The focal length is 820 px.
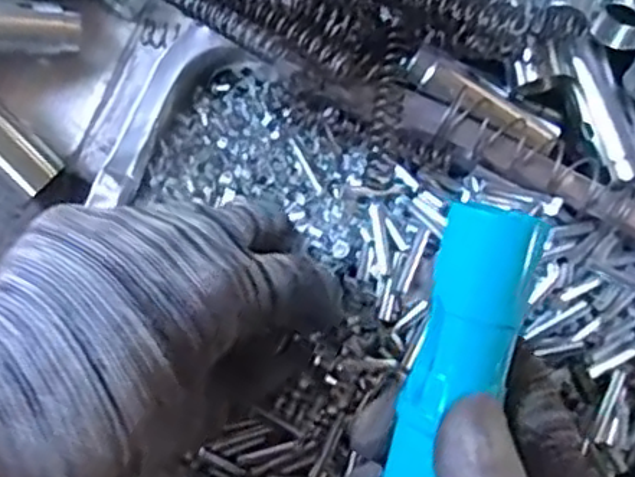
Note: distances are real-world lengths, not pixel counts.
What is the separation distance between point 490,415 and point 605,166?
0.158 m

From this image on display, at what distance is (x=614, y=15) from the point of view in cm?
34.7

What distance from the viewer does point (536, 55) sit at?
13.37 inches

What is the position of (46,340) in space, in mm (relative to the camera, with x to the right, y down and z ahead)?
(-79, 30, 236)

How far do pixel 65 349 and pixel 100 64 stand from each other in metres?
0.177

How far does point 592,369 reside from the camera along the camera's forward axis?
313mm

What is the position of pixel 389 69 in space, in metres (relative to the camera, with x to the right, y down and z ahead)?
(0.028, -0.068, 0.333)

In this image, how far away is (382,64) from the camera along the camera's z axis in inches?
13.11

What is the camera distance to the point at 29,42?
34.8 centimetres

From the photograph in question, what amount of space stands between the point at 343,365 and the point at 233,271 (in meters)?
0.086

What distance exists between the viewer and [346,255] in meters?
0.329

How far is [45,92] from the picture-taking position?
36.8cm

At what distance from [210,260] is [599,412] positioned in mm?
160

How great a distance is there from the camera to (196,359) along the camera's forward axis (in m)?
0.249

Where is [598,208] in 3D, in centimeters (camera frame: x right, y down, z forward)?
(11.0, -1.2, 33.6)

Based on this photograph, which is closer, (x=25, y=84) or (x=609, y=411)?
(x=609, y=411)

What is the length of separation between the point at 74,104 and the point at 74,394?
17.7cm

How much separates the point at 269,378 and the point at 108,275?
0.091 m

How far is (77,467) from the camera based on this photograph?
234mm
